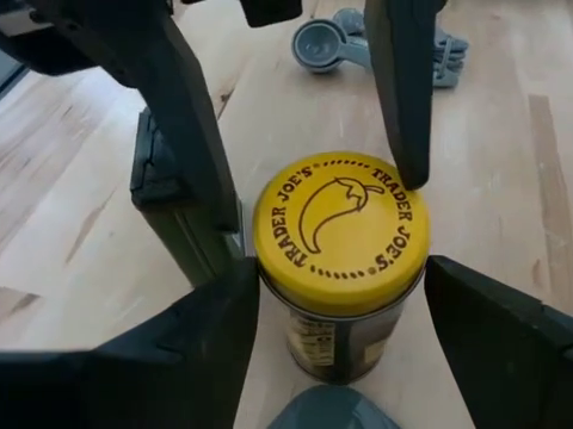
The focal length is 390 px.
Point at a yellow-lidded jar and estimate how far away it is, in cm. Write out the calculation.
Position in the image: (339, 216)
Edge pixels: (272, 290), (427, 233)
Size in pixels = √((427 - 272)² + (290 - 233)²) = 165 px
Real size ≈ 4.0 cm
Distance = focal length × real size / size in pixels = 390 × 4.0 / 165 = 9.5 cm
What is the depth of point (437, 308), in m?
0.100
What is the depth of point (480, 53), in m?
0.312
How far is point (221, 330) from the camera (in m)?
0.072
